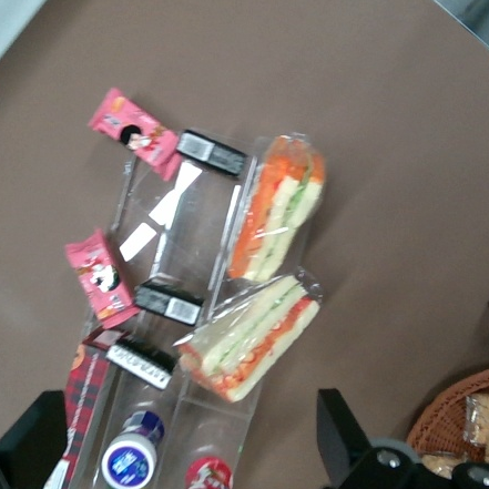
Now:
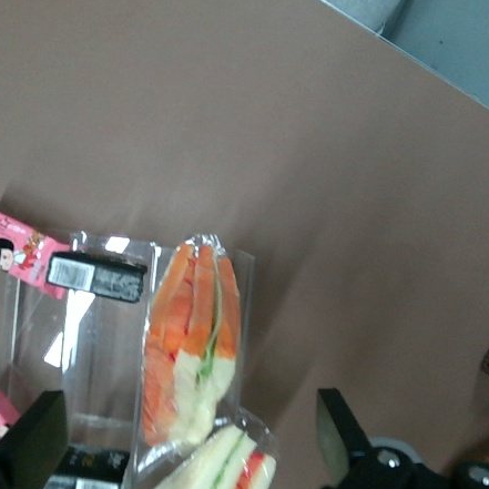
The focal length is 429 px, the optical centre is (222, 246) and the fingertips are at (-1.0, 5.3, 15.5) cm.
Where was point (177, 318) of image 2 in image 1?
[283, 161]
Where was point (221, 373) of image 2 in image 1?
[311, 192]
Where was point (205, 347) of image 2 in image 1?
[303, 176]
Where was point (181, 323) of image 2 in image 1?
[286, 163]
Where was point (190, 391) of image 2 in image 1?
[280, 216]
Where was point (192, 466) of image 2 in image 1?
[261, 292]
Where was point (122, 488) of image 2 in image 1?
[201, 311]
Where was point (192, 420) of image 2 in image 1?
[271, 253]
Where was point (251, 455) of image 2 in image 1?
[302, 297]
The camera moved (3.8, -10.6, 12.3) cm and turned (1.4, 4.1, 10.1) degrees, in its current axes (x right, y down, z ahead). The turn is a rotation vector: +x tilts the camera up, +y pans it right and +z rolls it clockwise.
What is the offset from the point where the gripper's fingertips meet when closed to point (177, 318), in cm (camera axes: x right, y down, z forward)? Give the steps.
Match in image 1: (283, 161)
Lens distortion: small
With the camera's turn undone = (283, 161) rotated by (-1.4, -4.1, -10.1) degrees = (237, 166)
Disparity in y = 166 − 318 = -152 px
Pixels from centre = 166 − 246 = -80 px
Depth = (focal length × move down − pixels from centre × move ahead) / disparity = (429 × (-10.6) − (-80) × 12.3) / (-152) = (-4547.4 − (-984)) / (-152) = -3563.4 / (-152) = 23.4 cm
Right of the camera = (x − centre x) × depth / focal length = (177 − 222) × 23.4 / 429 = -2.5 cm
Down from the camera = (y − centre y) × depth / focal length = (318 − 246) × 23.4 / 429 = 3.9 cm
From the fingertips = (right, down, depth) − fingertips = (-2.5, 3.9, 23.4) − (-1.0, 5.3, 15.5) = (-1.5, -1.4, 7.9) cm
Would the fingertips close on that exact spot? no
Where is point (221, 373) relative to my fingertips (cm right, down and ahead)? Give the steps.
Match in image 1: (311, 192)
Lens distortion: small
With the camera's turn undone = (311, 192) rotated by (-1.4, -4.1, -10.1) degrees = (270, 191)
Disparity in y = 191 − 373 = -182 px
Pixels from centre = 191 − 246 = -55 px
Depth = (focal length × move down − pixels from centre × move ahead) / disparity = (429 × (-10.6) − (-55) × 12.3) / (-182) = (-4547.4 − (-676.5)) / (-182) = -3870.9 / (-182) = 21.3 cm
Right of the camera = (x − centre x) × depth / focal length = (221 − 222) × 21.3 / 429 = 0.0 cm
Down from the camera = (y − centre y) × depth / focal length = (373 − 246) × 21.3 / 429 = 6.3 cm
From the fingertips = (right, down, depth) − fingertips = (0.0, 6.3, 21.3) − (-1.0, 5.3, 15.5) = (1.0, 1.0, 5.8) cm
Would the fingertips close on that exact spot? no
